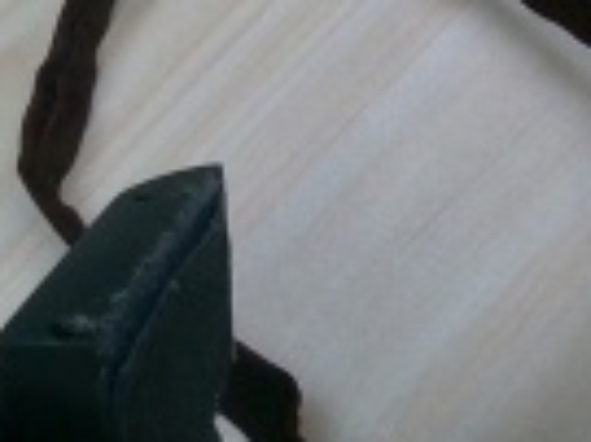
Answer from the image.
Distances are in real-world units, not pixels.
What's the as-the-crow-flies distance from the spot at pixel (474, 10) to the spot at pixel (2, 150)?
9.5cm
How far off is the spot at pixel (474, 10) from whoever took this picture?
18.2cm
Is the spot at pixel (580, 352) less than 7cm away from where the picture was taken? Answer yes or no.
no
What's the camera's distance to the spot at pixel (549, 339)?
15.4cm
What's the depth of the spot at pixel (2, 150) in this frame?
19.2cm
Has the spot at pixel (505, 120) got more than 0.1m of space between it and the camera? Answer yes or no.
yes
